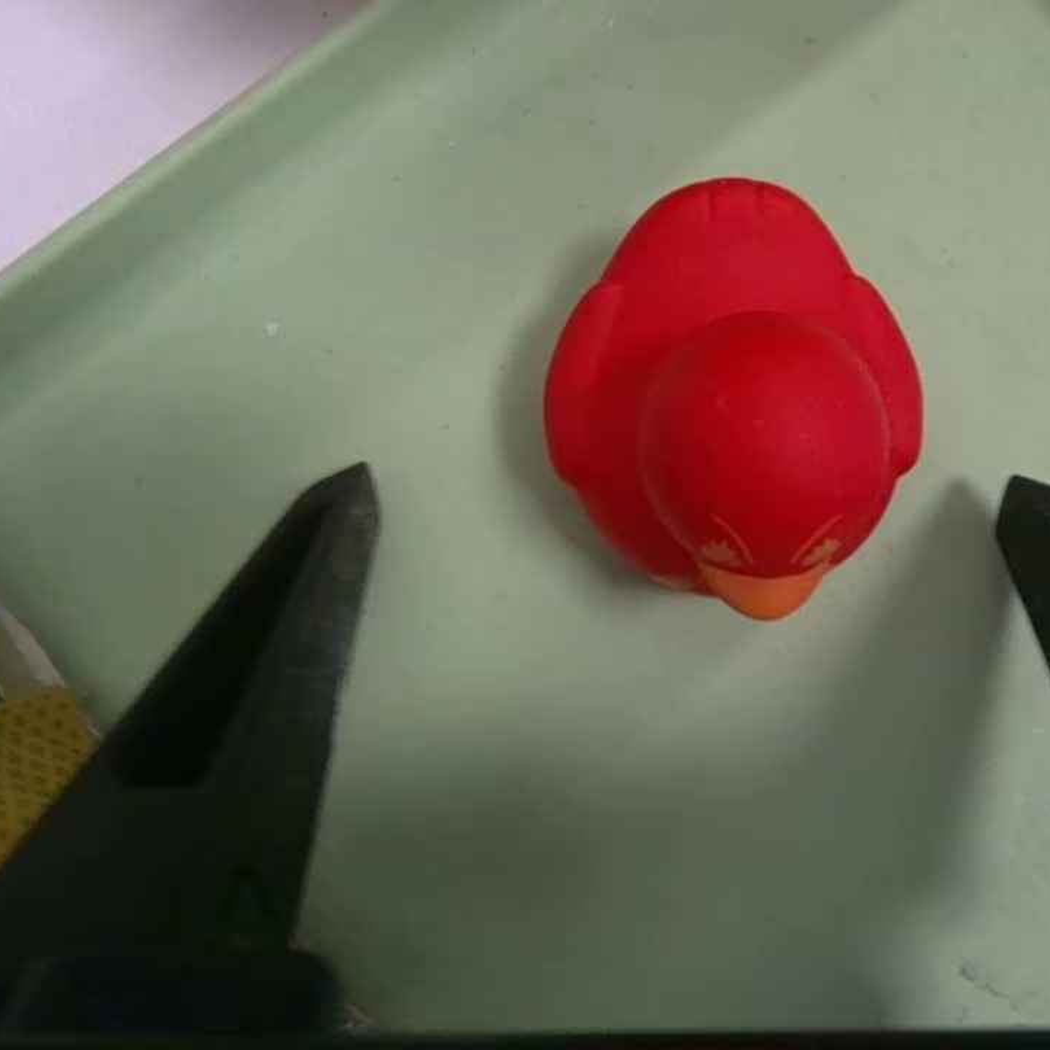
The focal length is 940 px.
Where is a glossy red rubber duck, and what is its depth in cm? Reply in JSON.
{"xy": [732, 406], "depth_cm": 9.0}
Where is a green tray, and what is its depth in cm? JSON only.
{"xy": [700, 818], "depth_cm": 12.6}
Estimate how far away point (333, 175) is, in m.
0.14
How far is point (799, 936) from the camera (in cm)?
12.4
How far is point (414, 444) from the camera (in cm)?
13.1
